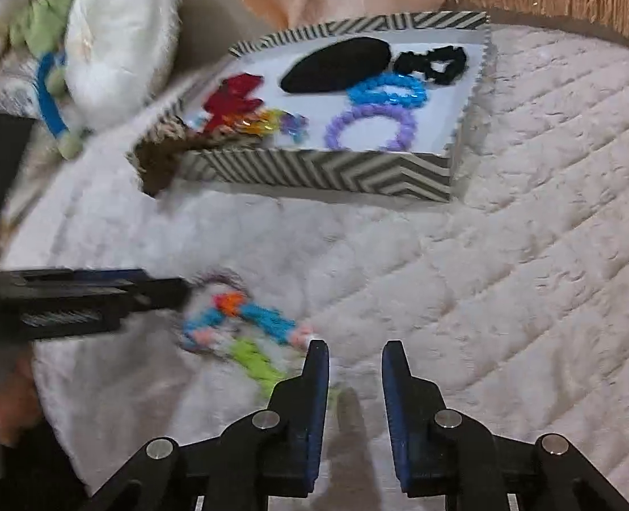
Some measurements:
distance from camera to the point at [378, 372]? That's 14.7 centimeters.
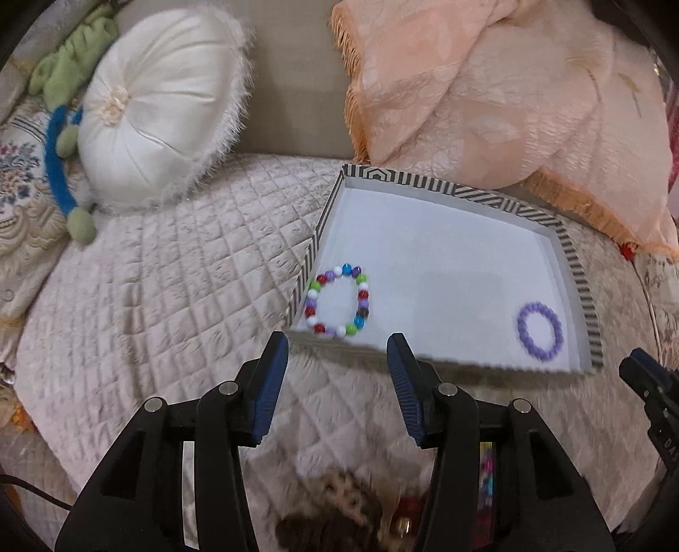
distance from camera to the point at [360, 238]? That's 28.6 centimeters.
